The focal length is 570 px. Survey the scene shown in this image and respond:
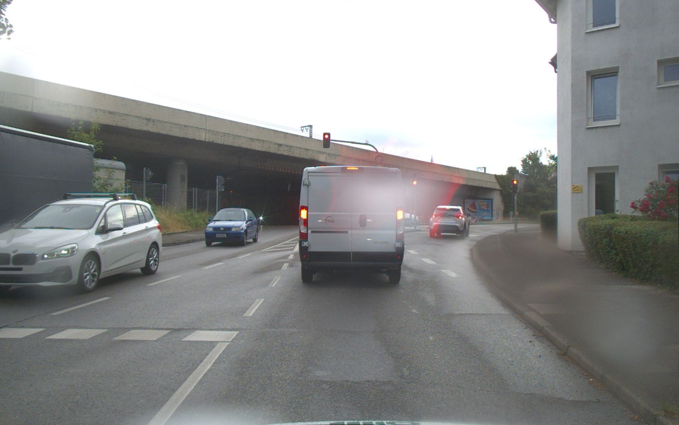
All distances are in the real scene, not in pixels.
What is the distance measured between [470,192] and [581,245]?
59.6 m

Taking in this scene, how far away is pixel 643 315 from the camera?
23.7 ft

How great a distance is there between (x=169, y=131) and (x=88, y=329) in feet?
107

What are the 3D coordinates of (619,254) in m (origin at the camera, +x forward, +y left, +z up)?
(11.72, -5.64, -0.88)

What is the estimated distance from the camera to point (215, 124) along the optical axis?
40.6m

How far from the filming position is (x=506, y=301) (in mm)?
9128

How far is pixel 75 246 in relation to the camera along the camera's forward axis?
391 inches

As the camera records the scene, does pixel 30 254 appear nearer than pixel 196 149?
Yes

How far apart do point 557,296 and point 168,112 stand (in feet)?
109

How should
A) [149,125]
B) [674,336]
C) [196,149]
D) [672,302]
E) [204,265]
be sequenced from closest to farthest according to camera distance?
1. [674,336]
2. [672,302]
3. [204,265]
4. [149,125]
5. [196,149]

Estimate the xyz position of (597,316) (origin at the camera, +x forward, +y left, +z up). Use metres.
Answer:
(7.27, -3.21, -1.31)

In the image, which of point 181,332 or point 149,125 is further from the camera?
point 149,125

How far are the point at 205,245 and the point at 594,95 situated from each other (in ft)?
47.7

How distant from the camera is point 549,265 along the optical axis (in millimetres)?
13416

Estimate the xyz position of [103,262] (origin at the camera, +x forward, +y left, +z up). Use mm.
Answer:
(10341, 4378, -917)

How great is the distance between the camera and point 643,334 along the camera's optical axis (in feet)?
20.4

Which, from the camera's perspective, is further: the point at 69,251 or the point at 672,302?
the point at 69,251

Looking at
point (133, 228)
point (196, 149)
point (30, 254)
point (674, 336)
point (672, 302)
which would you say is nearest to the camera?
point (674, 336)

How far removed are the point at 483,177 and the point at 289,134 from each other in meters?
34.6

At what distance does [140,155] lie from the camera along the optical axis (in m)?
42.0

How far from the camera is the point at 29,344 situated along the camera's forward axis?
6.19 meters

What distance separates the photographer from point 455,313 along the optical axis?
8.05 meters

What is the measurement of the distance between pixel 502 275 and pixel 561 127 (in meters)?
9.72
